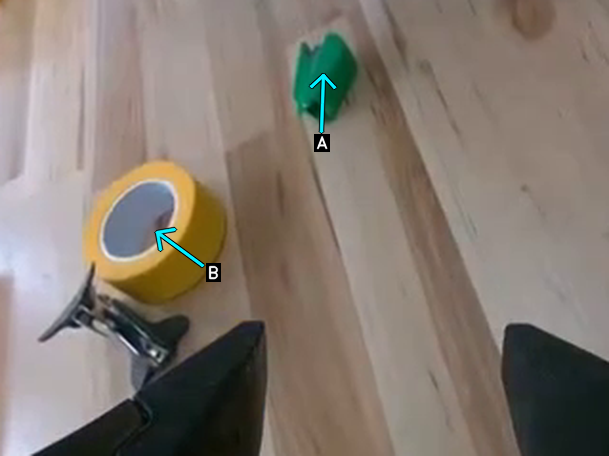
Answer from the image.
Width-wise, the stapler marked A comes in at 2.8 centimetres.
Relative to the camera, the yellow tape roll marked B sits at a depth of 27.1 centimetres.
